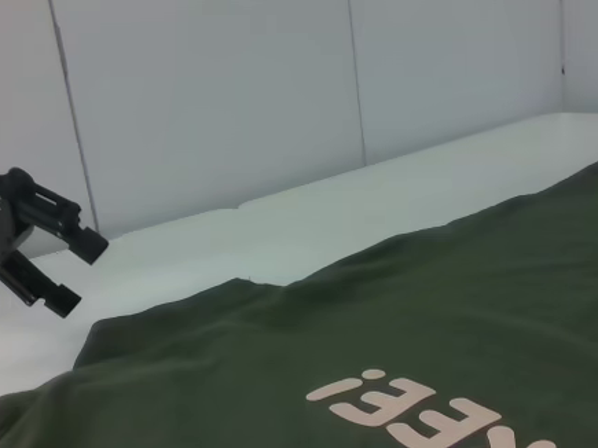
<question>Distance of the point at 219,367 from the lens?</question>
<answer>49.8cm</answer>
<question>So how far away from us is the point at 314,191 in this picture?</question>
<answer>98.1cm</answer>
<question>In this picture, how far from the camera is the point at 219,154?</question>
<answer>96.5cm</answer>
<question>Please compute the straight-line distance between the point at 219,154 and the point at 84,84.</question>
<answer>17.5cm</answer>
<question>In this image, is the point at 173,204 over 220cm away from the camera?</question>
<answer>No</answer>
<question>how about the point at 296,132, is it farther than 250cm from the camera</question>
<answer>No</answer>
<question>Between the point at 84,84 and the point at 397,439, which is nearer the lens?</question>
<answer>The point at 397,439</answer>
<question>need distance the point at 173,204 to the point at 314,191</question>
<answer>16.6cm</answer>
